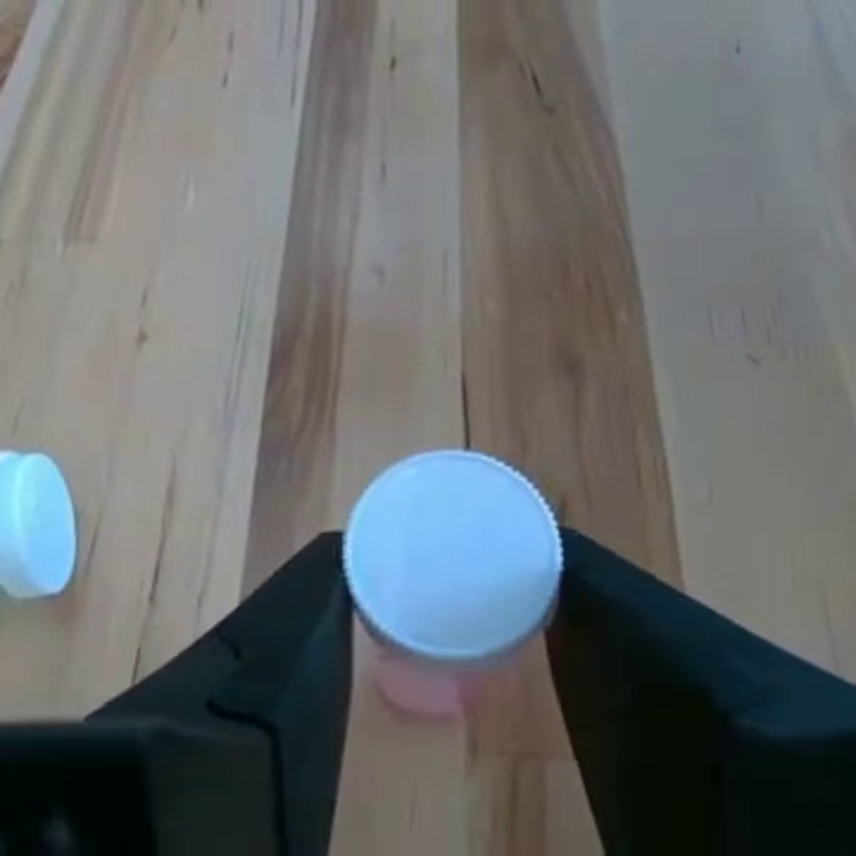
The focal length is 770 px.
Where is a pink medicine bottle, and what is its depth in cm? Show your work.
Pixel: (445, 571)
Endpoints: (424, 453), (485, 675)
Size in the image = √((485 − 424)² + (675 − 453)²) = 230 px
Actual size ≈ 2.8 cm
Distance = focal length × actual size ÷ size in the image = 770 × 2.8 ÷ 230 = 9.4 cm
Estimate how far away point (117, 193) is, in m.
0.201
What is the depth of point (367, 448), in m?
0.166
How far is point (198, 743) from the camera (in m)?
0.042
